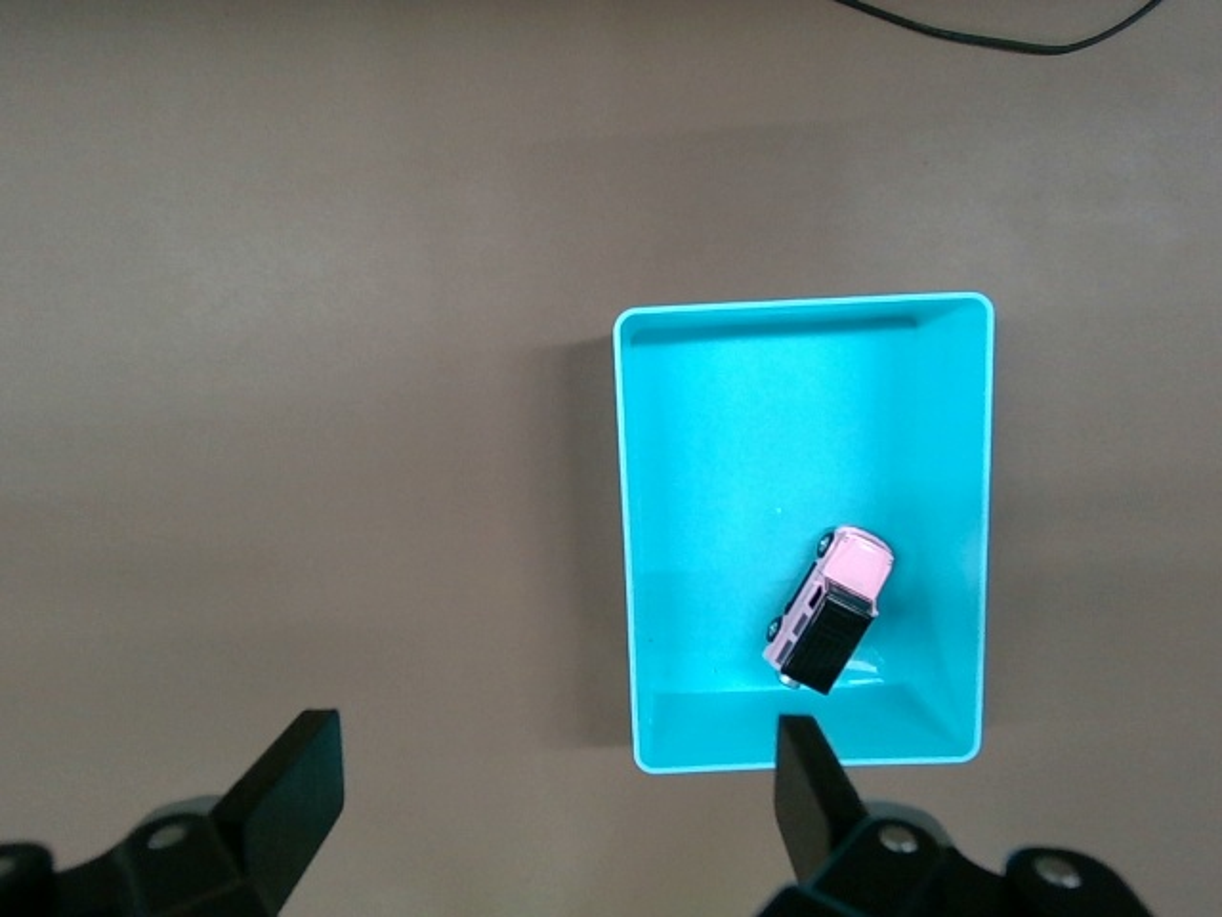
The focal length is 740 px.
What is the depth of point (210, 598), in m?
0.603
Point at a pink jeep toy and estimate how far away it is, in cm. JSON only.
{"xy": [816, 635], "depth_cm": 53.3}
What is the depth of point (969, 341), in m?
0.494
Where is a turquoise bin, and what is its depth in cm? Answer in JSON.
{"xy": [783, 421], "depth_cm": 57.2}
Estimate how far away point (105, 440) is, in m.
0.585
